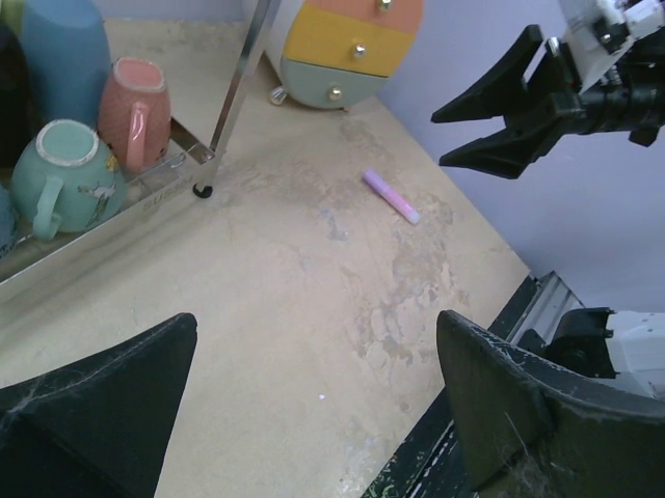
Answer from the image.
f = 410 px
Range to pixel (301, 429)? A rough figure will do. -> 0.40 meters from the camera.
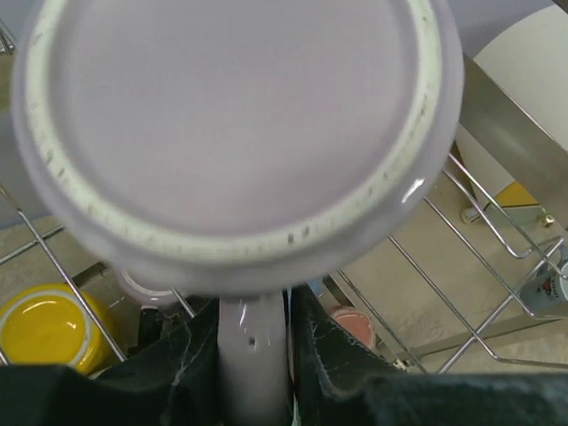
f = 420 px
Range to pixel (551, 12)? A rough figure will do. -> 0.45 meters from the camera.
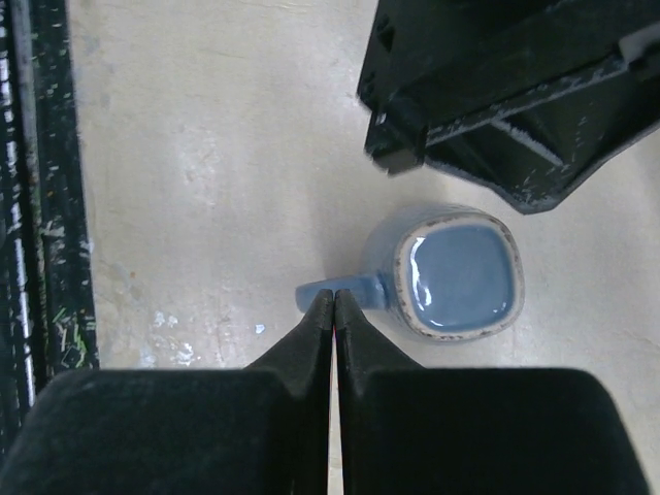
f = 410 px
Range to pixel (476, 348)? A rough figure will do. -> 0.22 meters from the camera.
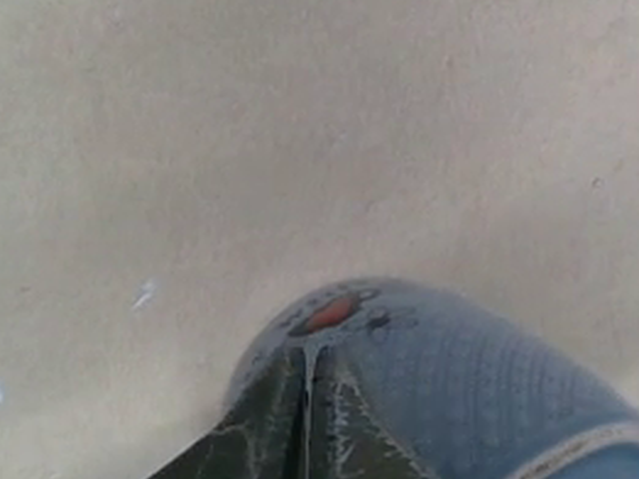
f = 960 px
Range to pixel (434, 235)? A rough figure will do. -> 0.23 meters from the camera.
